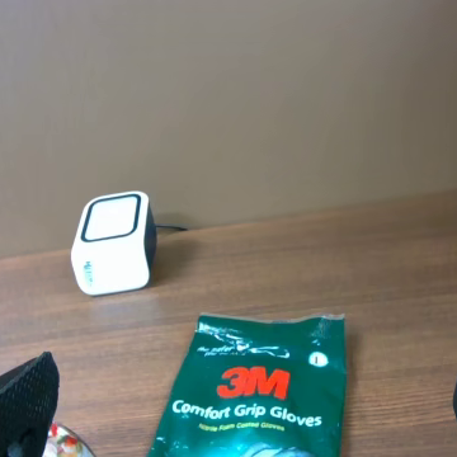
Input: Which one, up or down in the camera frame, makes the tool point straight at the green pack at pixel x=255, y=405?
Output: down
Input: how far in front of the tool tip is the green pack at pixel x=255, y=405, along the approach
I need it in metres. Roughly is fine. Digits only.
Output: 0.14
